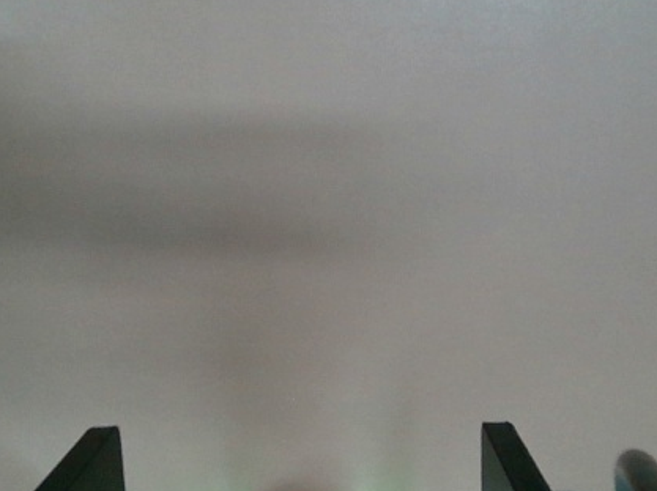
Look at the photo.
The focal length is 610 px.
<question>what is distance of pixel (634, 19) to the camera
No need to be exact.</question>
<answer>21 inches</answer>
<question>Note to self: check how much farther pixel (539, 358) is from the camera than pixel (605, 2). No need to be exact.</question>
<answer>5 inches</answer>
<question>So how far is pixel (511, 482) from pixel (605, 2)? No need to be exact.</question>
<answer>20 inches</answer>
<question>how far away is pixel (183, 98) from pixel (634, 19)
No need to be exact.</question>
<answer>17 inches</answer>
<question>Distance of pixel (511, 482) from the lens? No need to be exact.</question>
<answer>5 inches</answer>
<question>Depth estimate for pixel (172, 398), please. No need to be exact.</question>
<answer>28 inches</answer>
